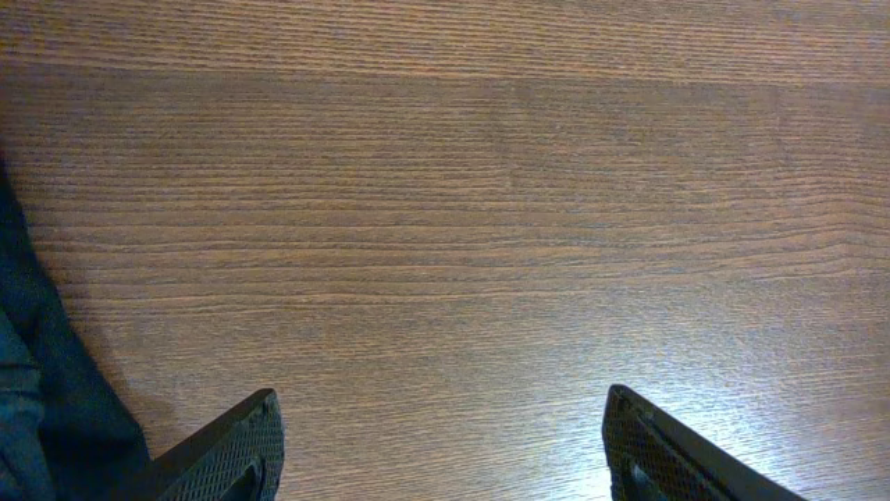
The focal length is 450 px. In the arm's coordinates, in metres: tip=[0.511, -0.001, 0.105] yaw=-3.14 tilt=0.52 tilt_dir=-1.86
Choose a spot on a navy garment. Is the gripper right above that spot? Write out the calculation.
Navy garment: pixel (73, 440)
Where the gripper would land: (403, 334)
Error right in the picture ≈ -0.130 m
Error up in the picture ≈ -0.040 m
Picture right, in the arm's axes = (cos(yaw), sin(yaw)) = (cos(-3.14), sin(-3.14)) = (-1.000, -0.002)
Picture up, in the arm's axes = (-sin(yaw), cos(yaw)) = (0.002, -1.000)
Move = error right × picture right + error up × picture up = -0.130 × (-1.000, -0.002) + (-0.040) × (0.002, -1.000) = (0.130, 0.040) m
Goal = tip + move = (0.511, -0.001) + (0.130, 0.040) = (0.641, 0.039) m
Distance to move = √(0.130² + 0.040²) = 0.136 m
Lined up (within 0.02 m)? 0.136 ≥ 0.02, so no
